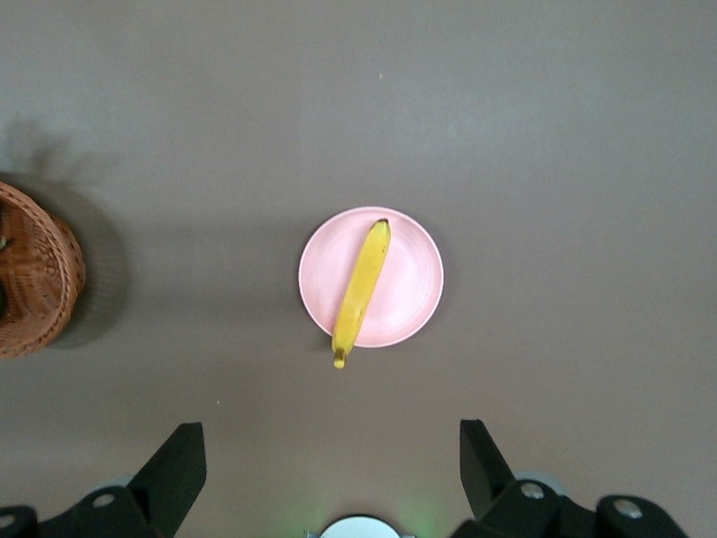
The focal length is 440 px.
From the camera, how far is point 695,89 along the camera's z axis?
0.550 meters

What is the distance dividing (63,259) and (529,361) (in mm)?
650

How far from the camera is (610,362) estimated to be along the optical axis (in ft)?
2.104

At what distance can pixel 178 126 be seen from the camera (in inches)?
22.51

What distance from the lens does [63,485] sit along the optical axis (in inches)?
27.90

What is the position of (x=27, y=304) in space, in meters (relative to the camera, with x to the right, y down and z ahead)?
(-0.476, 0.048, 0.612)

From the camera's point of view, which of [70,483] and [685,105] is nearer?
[685,105]

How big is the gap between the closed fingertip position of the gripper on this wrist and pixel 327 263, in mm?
449

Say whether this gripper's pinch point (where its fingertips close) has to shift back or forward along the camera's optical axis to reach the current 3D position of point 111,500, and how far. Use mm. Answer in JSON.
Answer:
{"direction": "back", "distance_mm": 61}

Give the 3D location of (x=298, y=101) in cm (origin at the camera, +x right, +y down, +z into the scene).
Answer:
(-8.2, -22.0, 56.2)

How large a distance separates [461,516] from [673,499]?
34.3 centimetres

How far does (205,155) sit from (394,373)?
0.411m

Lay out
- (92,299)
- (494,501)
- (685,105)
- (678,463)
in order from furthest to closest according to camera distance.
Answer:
(678,463), (92,299), (685,105), (494,501)

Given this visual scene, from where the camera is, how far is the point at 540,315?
24.62 inches

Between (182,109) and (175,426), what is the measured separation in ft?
1.559

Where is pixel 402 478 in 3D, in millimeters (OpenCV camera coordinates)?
(67, 333, 695)

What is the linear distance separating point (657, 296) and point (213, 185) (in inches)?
25.37

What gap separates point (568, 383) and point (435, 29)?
533 mm

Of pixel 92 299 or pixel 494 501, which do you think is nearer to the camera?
pixel 494 501

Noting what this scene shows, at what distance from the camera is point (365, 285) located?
58.7 centimetres

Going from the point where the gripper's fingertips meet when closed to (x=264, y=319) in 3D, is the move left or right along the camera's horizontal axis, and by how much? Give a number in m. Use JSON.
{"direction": "left", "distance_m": 0.130}

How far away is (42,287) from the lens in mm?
606

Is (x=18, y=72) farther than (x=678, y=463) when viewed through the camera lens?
No

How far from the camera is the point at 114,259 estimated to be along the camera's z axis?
2.021 ft

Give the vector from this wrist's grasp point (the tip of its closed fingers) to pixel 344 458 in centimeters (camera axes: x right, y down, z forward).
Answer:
(-1.6, 24.0, 52.4)

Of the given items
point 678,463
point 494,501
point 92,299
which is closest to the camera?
point 494,501

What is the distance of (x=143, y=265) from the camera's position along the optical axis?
2.025 ft
